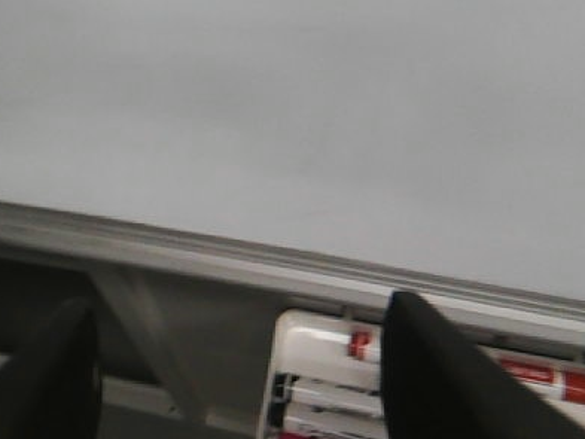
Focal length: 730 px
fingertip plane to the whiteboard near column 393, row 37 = 0.14 m
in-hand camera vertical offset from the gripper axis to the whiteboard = up: 0.02 m
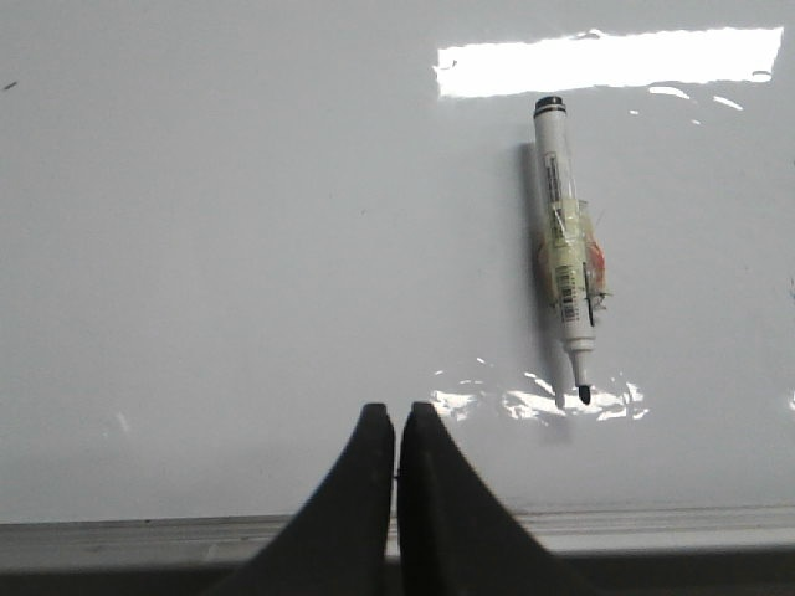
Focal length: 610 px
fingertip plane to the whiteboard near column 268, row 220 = 0.18 m
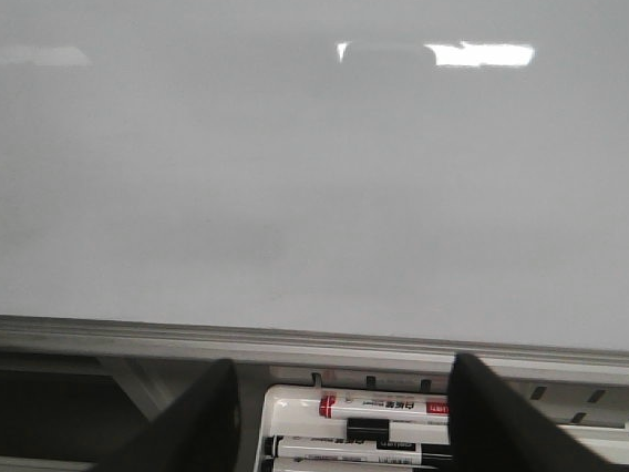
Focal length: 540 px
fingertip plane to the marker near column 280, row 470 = 0.21 m
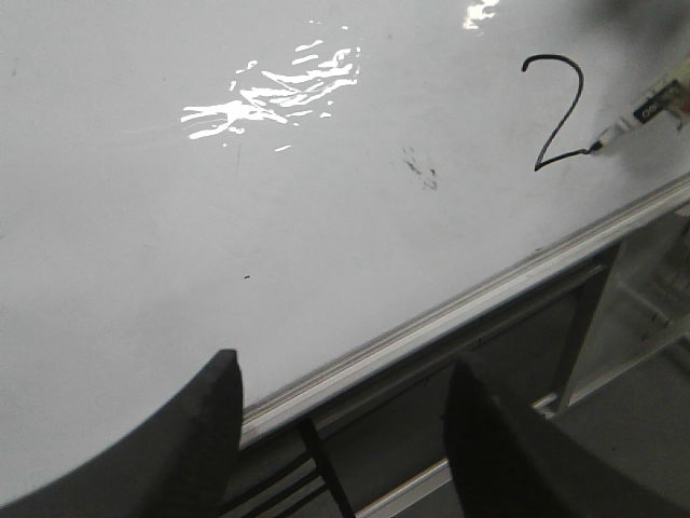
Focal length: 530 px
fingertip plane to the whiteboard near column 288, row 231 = 0.17 m
